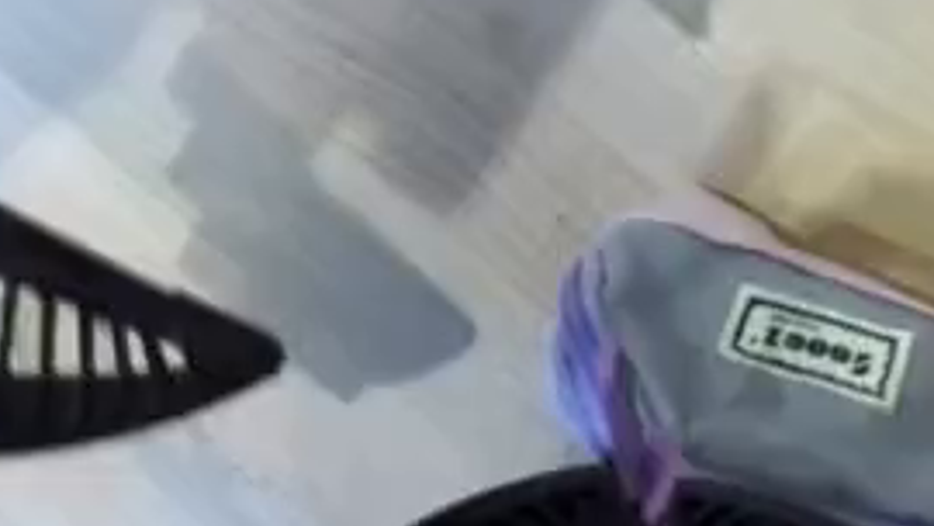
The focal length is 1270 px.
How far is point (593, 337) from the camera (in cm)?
27.5
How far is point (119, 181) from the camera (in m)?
0.365
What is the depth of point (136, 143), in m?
0.362
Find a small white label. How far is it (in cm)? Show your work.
Pixel: (793, 337)
Edge pixels: (727, 320), (903, 372)
Size in the image = √((903 - 727)² + (372 - 320)²) = 184 px
Physical size ≈ 3.9 cm
Distance from the camera = focal length · physical size / size in the image = 1270 · 3.9 / 184 = 26.9 cm
